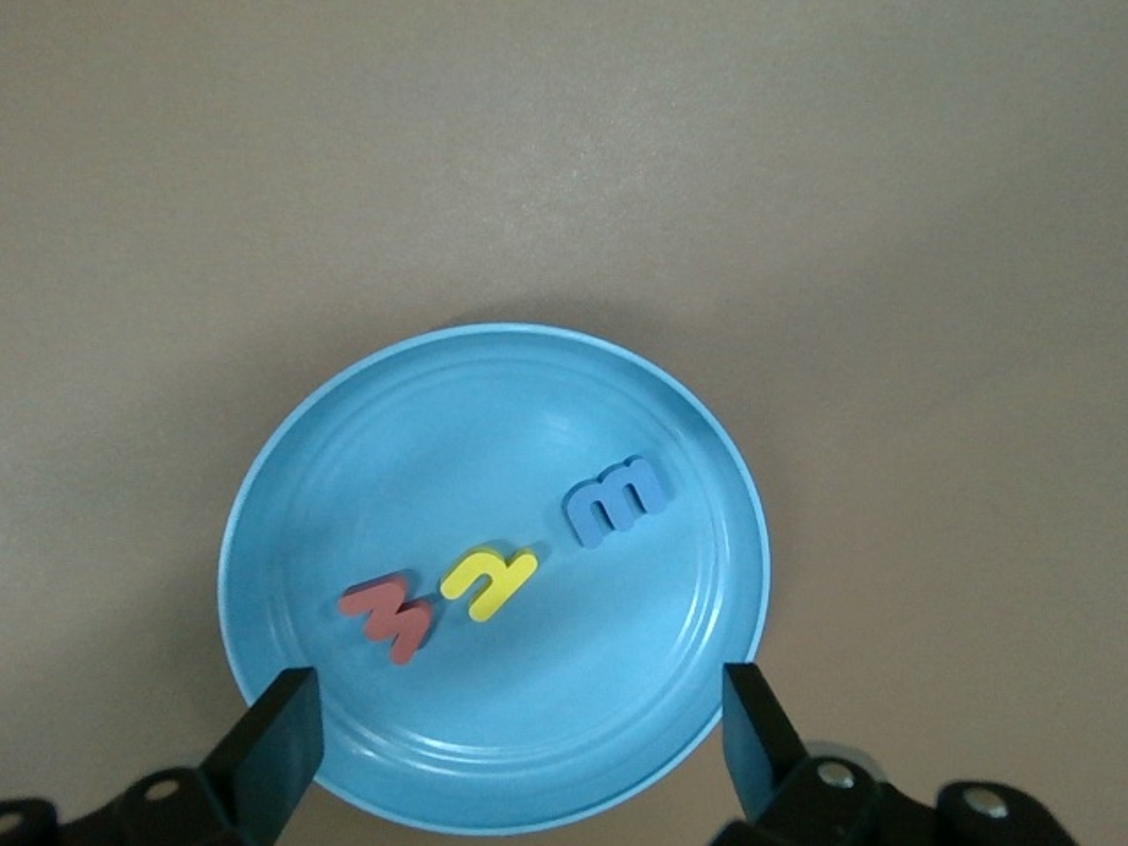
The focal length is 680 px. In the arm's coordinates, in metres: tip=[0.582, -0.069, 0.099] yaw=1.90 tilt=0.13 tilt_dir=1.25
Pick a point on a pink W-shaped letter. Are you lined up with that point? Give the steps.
Pink W-shaped letter: pixel (393, 617)
Spot straight below the gripper: (509, 532)
Gap right in the image ≈ -0.045 m
Gap up in the image ≈ -0.029 m
Image right, in the arm's axes = (cos(yaw), sin(yaw)) = (cos(1.90), sin(1.90)) = (-0.323, 0.946)
Image up, in the arm's axes = (-sin(yaw), cos(yaw)) = (-0.946, -0.323)
Move = gap right × image right + gap up × image up = -0.045 × (-0.323, 0.946) + (-0.029) × (-0.946, -0.323) = (0.042, -0.033) m
New position = tip + move = (0.582, -0.069) + (0.042, -0.033) = (0.624, -0.102) m
Length of the move = √(0.042² + (-0.033)²) = 0.053 m
Lined up (within 0.02 m)? 0.053 ≥ 0.02, so no
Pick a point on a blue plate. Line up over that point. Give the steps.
Blue plate: pixel (531, 718)
Spot straight below the gripper: (509, 532)
Gap right in the image ≈ 0.006 m
Gap up in the image ≈ -0.079 m
Image right, in the arm's axes = (cos(yaw), sin(yaw)) = (cos(1.90), sin(1.90)) = (-0.323, 0.946)
Image up, in the arm's axes = (-sin(yaw), cos(yaw)) = (-0.946, -0.323)
Move = gap right × image right + gap up × image up = 0.006 × (-0.323, 0.946) + (-0.079) × (-0.946, -0.323) = (0.073, 0.031) m
New position = tip + move = (0.582, -0.069) + (0.073, 0.031) = (0.655, -0.038) m
Length of the move = √(0.073² + 0.031²) = 0.079 m
Lined up already (within 0.02 m)? 0.079 ≥ 0.02, so no
